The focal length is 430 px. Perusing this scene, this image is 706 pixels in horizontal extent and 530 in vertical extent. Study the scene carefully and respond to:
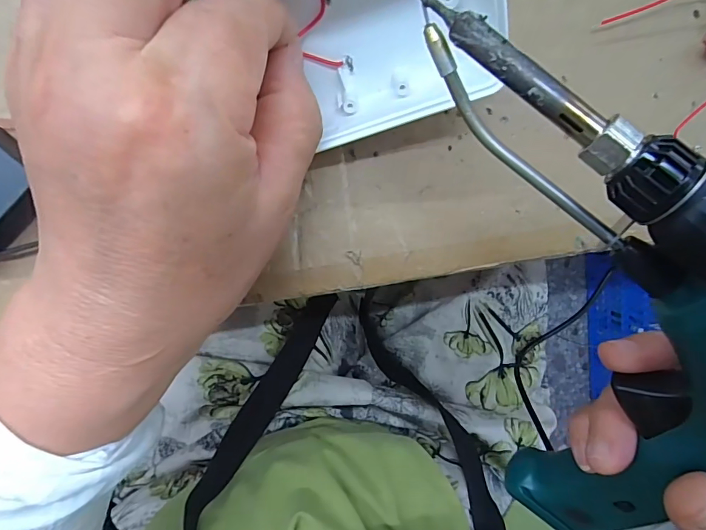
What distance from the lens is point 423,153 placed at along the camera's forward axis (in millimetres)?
180

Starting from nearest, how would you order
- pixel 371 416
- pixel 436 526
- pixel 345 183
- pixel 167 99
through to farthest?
1. pixel 167 99
2. pixel 345 183
3. pixel 436 526
4. pixel 371 416

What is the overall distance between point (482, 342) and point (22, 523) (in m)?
0.313

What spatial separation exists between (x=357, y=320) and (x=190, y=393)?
0.176m

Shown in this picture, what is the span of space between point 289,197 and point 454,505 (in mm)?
238

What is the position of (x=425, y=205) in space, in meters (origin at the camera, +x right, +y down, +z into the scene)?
(0.031, -0.025, 0.181)

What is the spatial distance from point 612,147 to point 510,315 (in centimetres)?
28.5

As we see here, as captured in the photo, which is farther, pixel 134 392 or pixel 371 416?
pixel 371 416

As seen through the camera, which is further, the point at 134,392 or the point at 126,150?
the point at 134,392

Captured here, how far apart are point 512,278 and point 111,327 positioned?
314mm

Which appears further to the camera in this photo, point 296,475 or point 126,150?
point 296,475

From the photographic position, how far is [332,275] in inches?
7.17

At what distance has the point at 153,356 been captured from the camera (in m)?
0.131

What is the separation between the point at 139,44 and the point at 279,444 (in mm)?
271

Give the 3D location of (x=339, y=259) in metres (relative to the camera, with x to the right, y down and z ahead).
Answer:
(-0.005, -0.002, 0.181)

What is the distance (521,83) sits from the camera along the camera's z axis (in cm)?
10.4

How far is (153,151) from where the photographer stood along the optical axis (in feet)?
0.307

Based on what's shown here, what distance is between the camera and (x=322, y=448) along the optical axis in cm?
28.4

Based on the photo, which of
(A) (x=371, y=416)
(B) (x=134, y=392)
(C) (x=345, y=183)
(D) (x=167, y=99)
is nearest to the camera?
(D) (x=167, y=99)

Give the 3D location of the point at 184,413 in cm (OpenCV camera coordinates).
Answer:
(-12.8, 11.4, 33.7)

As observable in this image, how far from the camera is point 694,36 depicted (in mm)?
182

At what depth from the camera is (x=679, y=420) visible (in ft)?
0.426

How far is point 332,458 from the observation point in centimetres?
28.0
